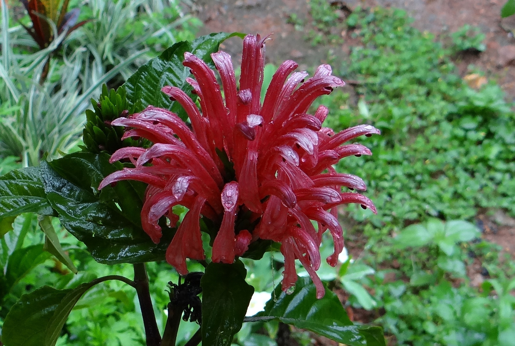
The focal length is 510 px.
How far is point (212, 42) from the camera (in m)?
0.302
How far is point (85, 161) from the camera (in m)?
0.252
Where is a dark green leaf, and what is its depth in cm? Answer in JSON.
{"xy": [100, 209], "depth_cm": 25.2}
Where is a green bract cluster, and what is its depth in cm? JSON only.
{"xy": [102, 125], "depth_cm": 26.2}
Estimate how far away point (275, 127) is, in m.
0.247
